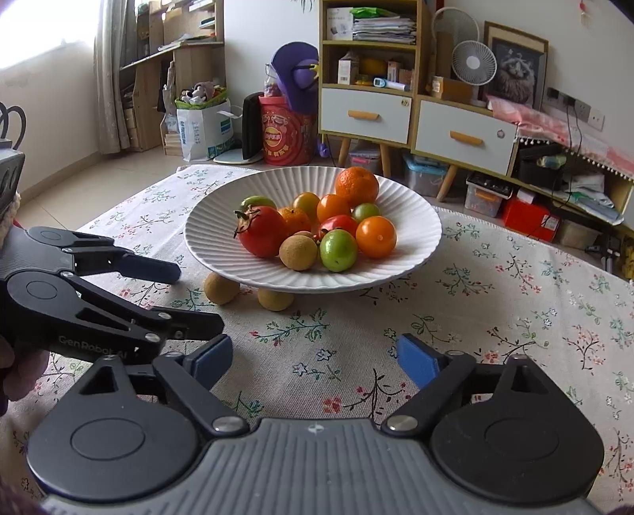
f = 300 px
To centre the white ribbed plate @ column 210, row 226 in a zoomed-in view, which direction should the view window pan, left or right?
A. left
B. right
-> A
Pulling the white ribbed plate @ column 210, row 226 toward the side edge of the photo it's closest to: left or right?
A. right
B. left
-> B
